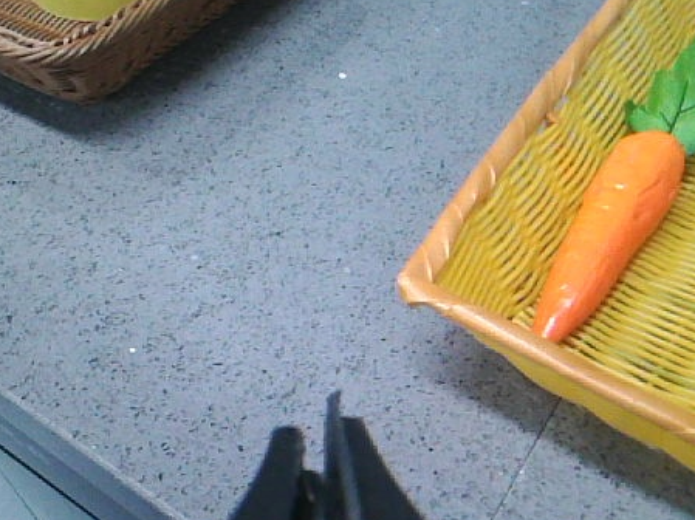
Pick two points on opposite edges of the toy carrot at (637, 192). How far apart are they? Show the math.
Actual size ≈ 3.7 cm
Edge pixels: (599, 170), (667, 210)
Size in the image = √((667 − 599)² + (210 − 170)²) = 79 px
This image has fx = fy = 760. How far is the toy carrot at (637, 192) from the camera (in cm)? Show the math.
Distance from the camera = focal length × actual size ÷ size in the image = 760 × 3.7 ÷ 79 = 35.6 cm
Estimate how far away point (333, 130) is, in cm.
46.3
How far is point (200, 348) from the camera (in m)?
0.362
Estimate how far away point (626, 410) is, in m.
0.263
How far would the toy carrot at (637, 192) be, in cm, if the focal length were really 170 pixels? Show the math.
Distance from the camera = focal length × actual size ÷ size in the image = 170 × 3.7 ÷ 79 = 8.0 cm
